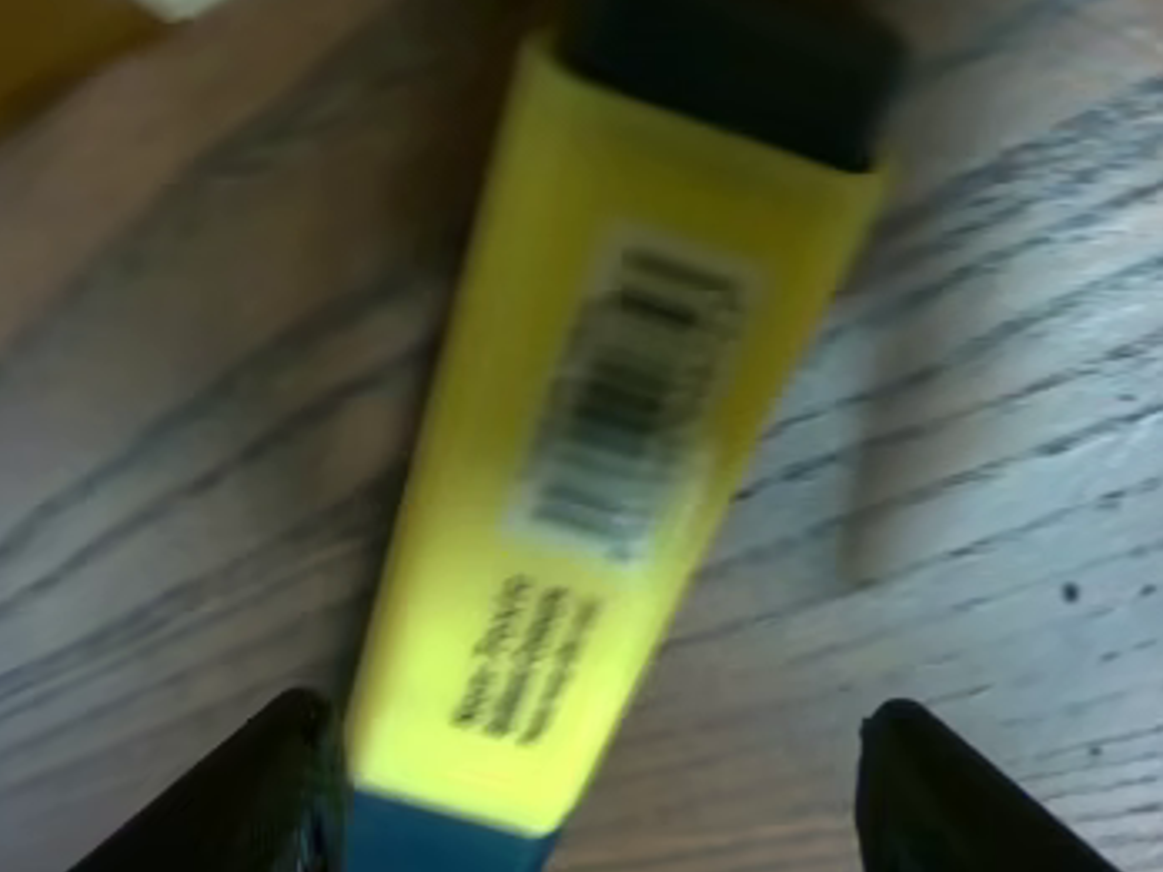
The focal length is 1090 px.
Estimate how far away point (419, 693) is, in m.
0.101
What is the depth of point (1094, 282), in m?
0.091
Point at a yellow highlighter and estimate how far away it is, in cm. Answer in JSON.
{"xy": [683, 185], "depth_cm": 7.5}
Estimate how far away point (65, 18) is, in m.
0.085
